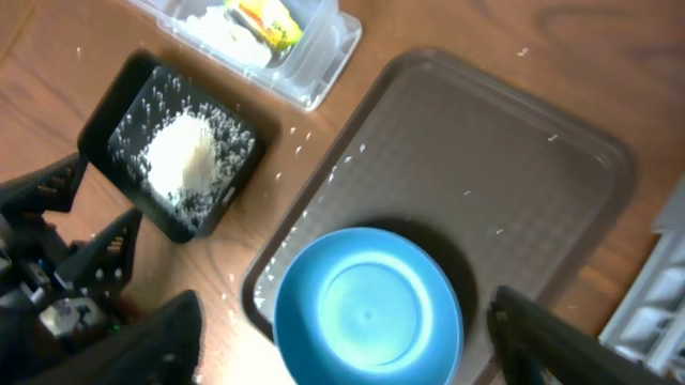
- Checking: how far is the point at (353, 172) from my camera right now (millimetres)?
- Around 438 millimetres.
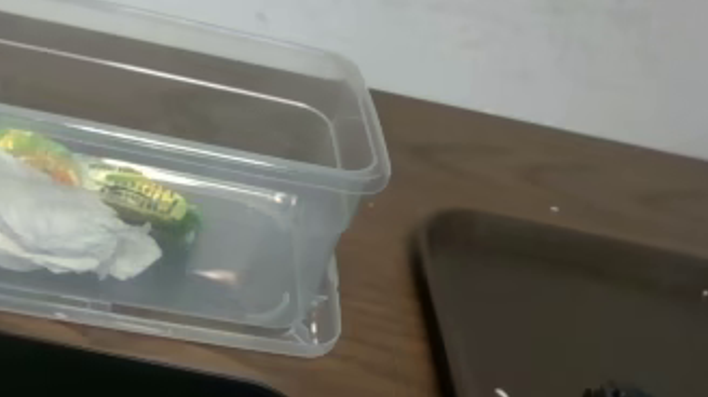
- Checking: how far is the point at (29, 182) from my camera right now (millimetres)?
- Around 297 millimetres.
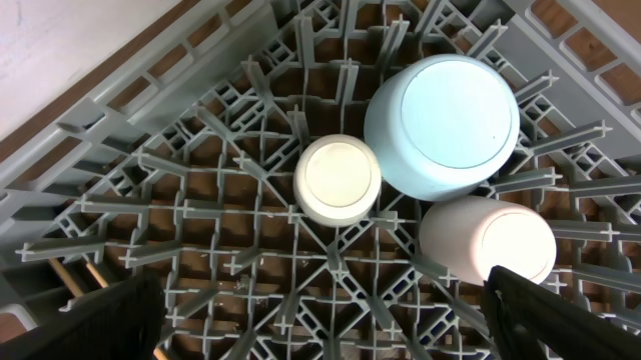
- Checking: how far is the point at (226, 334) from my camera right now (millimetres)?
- Around 297 millimetres.
